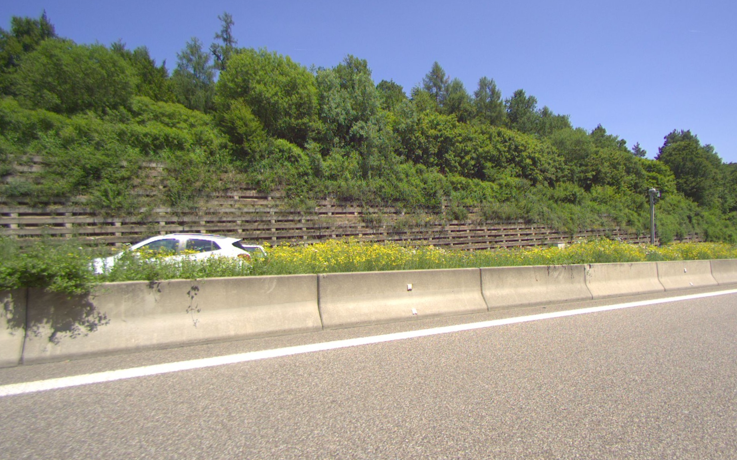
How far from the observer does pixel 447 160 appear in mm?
48401

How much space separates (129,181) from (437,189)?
82.5 ft

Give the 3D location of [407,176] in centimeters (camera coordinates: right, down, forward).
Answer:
(365, -479, 3685)

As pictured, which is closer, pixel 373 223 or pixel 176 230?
pixel 176 230

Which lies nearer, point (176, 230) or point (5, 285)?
point (5, 285)

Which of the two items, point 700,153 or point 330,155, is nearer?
point 330,155

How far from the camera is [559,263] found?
924cm

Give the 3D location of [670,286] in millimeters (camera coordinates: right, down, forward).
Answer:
(8903, 1597, 11460)

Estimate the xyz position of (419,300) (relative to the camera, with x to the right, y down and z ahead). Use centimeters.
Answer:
(92, 122, 711)

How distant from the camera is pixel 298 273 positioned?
6143 millimetres

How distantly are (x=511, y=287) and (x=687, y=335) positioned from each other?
307 centimetres

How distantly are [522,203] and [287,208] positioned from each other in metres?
26.7

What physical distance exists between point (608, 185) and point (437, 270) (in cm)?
5707

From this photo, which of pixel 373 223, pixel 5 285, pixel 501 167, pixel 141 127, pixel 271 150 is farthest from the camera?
pixel 501 167

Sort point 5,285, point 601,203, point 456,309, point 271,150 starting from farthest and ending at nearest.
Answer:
point 601,203 → point 271,150 → point 456,309 → point 5,285

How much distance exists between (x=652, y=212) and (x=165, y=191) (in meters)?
63.6

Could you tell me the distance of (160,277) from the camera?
5.28m

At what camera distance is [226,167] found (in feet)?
93.4

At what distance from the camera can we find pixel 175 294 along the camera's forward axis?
204 inches

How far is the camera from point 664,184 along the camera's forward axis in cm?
6880

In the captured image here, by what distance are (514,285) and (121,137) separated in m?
27.1

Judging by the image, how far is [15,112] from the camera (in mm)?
23460

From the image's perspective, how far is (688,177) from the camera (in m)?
73.1
